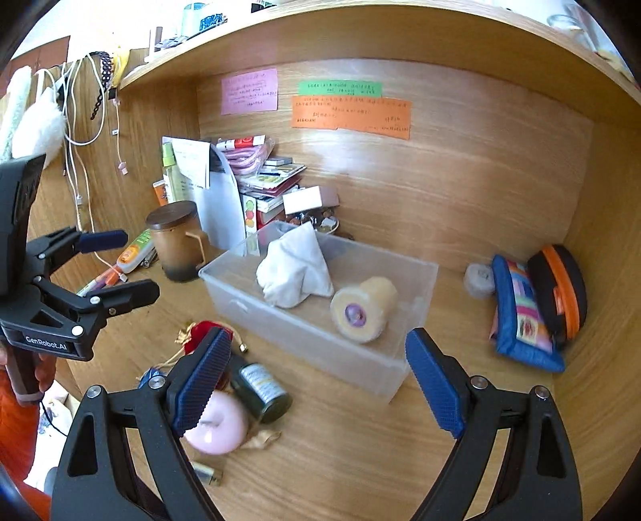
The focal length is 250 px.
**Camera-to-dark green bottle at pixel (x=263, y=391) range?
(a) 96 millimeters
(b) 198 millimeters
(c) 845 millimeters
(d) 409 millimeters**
b

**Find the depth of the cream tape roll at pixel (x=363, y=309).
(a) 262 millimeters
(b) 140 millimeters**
a

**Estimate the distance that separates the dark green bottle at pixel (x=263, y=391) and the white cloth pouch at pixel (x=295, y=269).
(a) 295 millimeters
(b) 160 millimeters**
b

